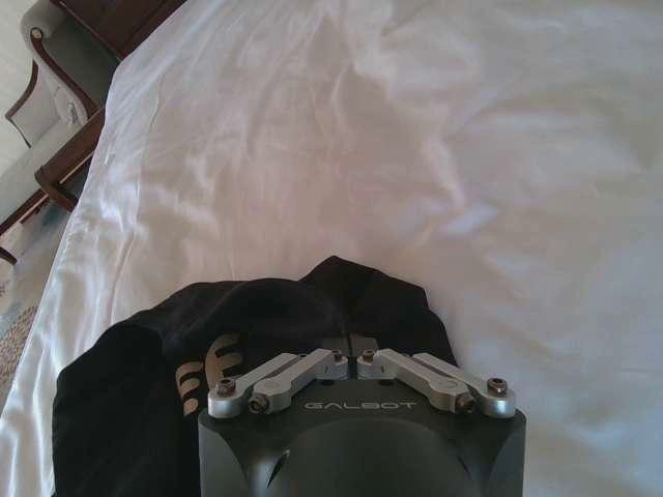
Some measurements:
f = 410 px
Question: distance camera the spot at pixel (80, 78)
Answer: 250.3 centimetres

Question: For this image, is the camera closer to the spot at pixel (459, 130) or not, when compared with the spot at pixel (79, 285)?
Answer: Yep

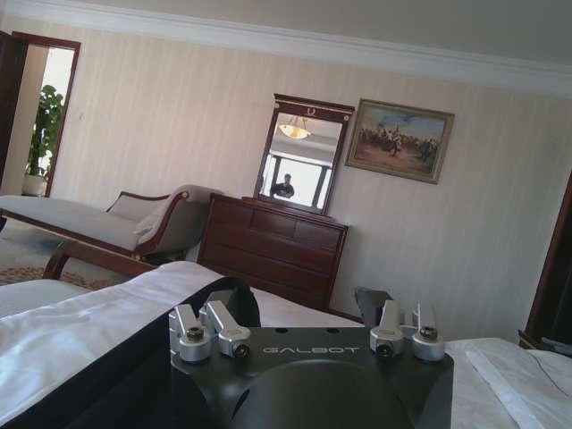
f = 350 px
Question: distance camera the spot at pixel (93, 135)
Answer: 379.1 centimetres

Question: For this image, is the camera closer to the spot at pixel (23, 82) or not, when compared with the spot at pixel (461, 293)?
Answer: Nope

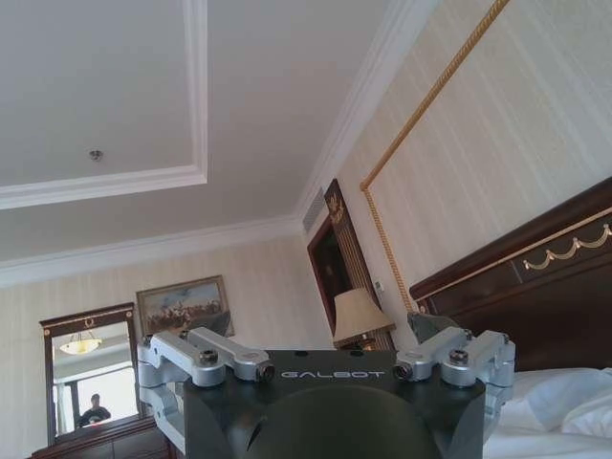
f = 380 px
Question: distance camera the spot at pixel (139, 122)
Answer: 239.5 centimetres

Question: For this image, is the camera closer to the spot at pixel (249, 210) or not, when compared with the spot at pixel (32, 42)?
Answer: Nope

